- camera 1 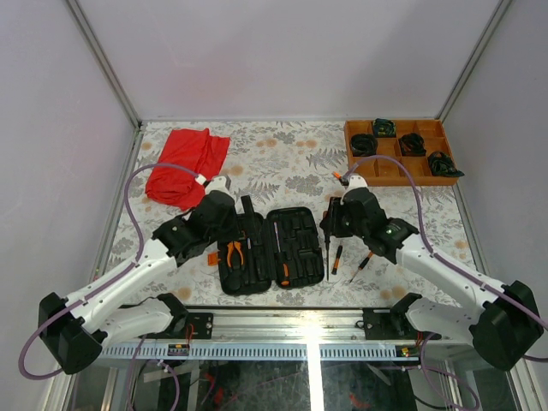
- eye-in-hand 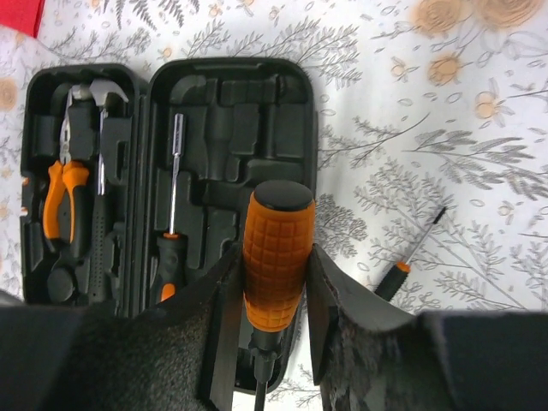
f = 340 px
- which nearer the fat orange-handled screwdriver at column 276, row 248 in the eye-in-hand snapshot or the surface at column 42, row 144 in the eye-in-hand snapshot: The fat orange-handled screwdriver at column 276, row 248 in the eye-in-hand snapshot
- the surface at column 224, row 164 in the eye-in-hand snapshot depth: 27.1 centimetres
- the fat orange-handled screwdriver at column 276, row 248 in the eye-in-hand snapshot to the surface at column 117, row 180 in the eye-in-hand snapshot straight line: 23.9 centimetres
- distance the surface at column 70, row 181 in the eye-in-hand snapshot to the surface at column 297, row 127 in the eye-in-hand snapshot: 22.8 centimetres
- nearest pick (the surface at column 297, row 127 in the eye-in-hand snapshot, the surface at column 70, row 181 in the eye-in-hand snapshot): The surface at column 297, row 127 in the eye-in-hand snapshot
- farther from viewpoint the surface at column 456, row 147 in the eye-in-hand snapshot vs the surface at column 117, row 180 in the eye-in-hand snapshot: The surface at column 117, row 180 in the eye-in-hand snapshot
